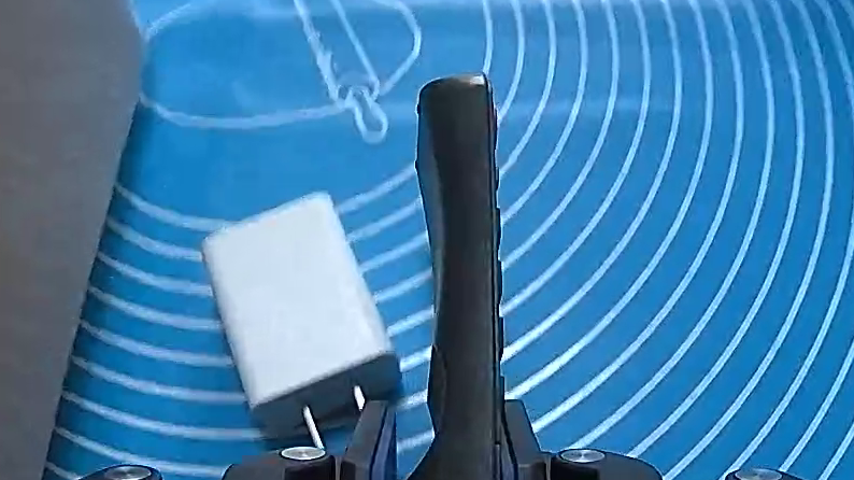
Prompt: Taking the camera as the origin, where is the black handle? Express it as x, y, z in cm along x right, y down, z forward.
Response: 0.3, 0.3, 14.8

Prompt: Taking the camera as the origin, where is the white plug adapter? Express it as x, y, z in cm along x right, y down, z forward.
Response: -3.1, 1.5, 17.7

